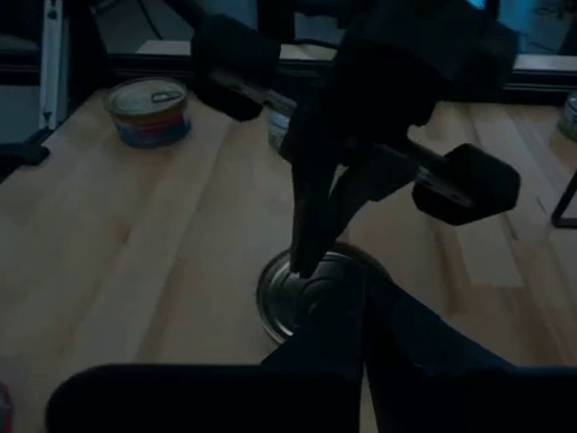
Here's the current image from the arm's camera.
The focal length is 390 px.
The point at (x=430, y=137) has a depth from the camera of 437 mm.
The point at (x=78, y=272) has a depth from the camera of 311 mm.
Measured point to point, the point at (x=192, y=124) and the point at (x=1, y=223) are 213 mm apart.
The camera sees the point at (x=1, y=223) at a depth of 356 mm.
